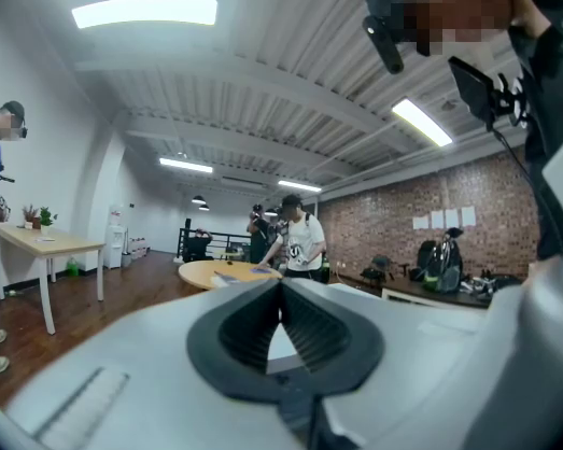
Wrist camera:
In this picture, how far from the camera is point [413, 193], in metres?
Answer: 2.514
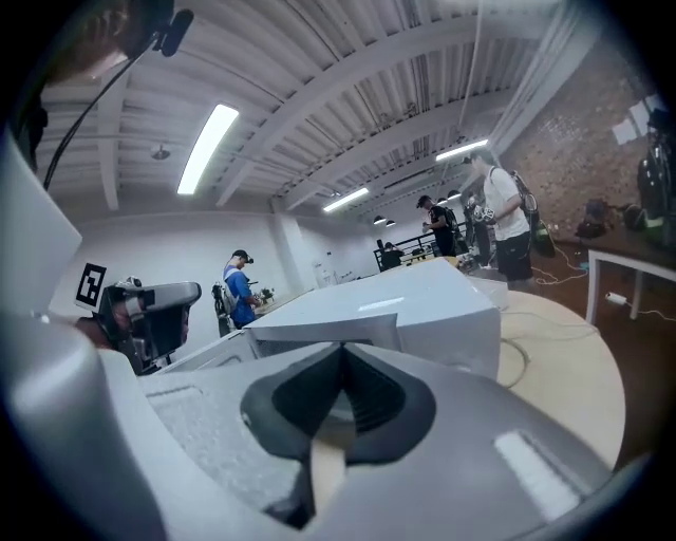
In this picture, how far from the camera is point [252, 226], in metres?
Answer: 2.789
